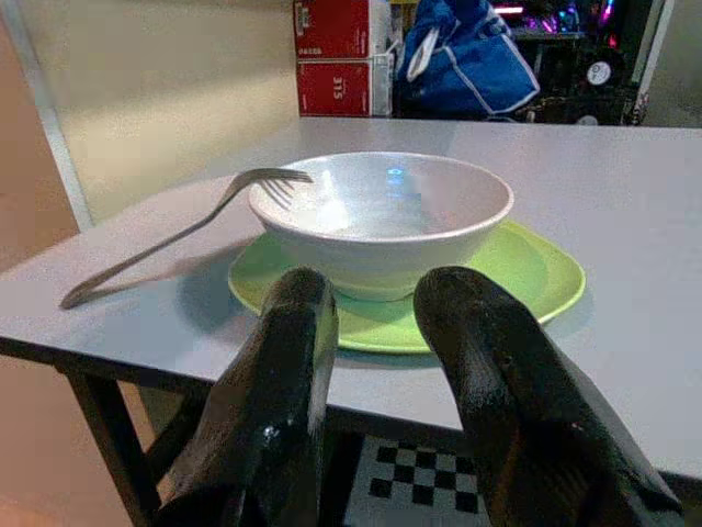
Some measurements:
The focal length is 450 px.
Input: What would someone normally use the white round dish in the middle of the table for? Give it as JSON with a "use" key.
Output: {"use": "holding food such as soup, cereal or salad"}
Input: The bowl at (377, 214) is less than 20 centimeters from camera, true?
Output: no
Input: Which lies at a shorter distance from the camera: the spot at (93, 237) or the spot at (672, 401)?
Output: the spot at (672, 401)
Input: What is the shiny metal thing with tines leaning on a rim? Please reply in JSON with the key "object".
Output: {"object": "fork"}
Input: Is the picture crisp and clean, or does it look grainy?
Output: It looks somewhat grainy, especially on the wall and in the darker areas.
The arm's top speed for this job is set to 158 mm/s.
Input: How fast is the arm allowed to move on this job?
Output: Up to 158 mm/s.
